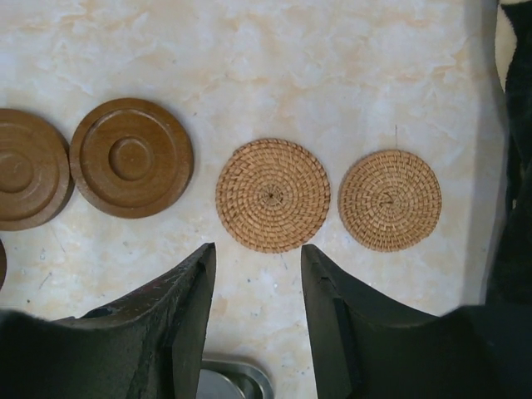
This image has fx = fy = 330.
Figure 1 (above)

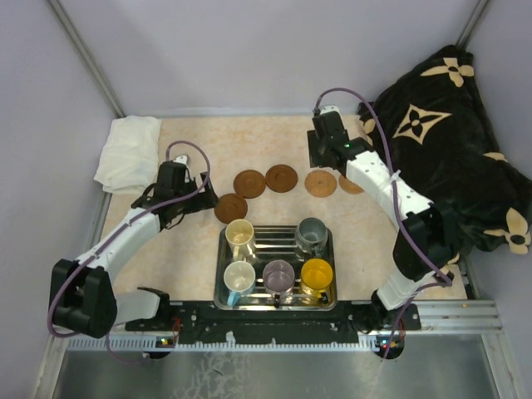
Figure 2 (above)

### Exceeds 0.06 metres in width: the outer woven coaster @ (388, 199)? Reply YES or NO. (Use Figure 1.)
YES.

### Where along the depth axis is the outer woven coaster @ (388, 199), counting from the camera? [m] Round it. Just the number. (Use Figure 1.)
0.31

